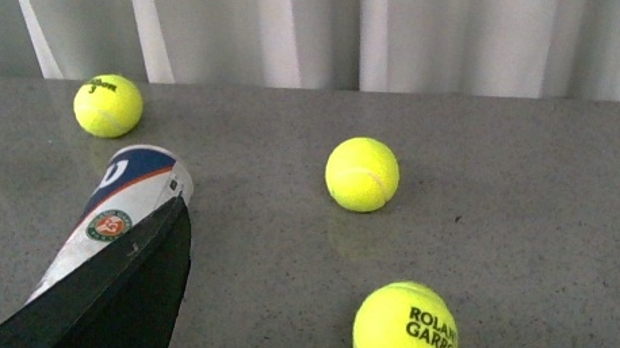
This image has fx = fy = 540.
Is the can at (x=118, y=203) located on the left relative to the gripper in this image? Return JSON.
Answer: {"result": true}
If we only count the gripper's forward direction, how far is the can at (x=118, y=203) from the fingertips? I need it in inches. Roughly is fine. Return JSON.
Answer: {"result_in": 9}
